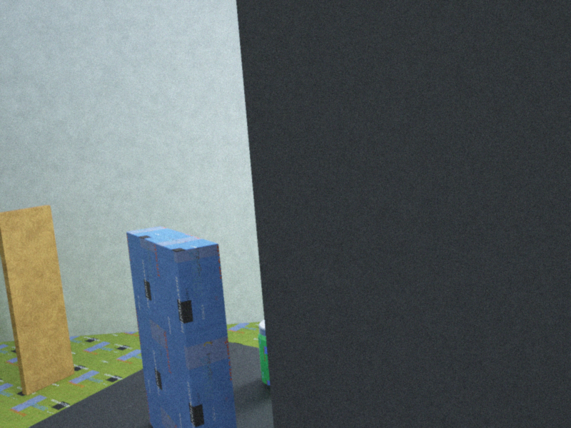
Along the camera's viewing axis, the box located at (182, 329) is 62.3 centimetres out.
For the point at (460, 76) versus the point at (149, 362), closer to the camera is the point at (460, 76).
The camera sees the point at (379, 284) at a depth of 37.2 centimetres.
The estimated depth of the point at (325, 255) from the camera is 40.2 centimetres.
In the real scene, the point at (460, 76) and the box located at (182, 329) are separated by 44.1 centimetres, point to point.
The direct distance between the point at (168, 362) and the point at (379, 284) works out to 40.9 centimetres.
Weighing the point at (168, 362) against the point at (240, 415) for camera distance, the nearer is the point at (168, 362).
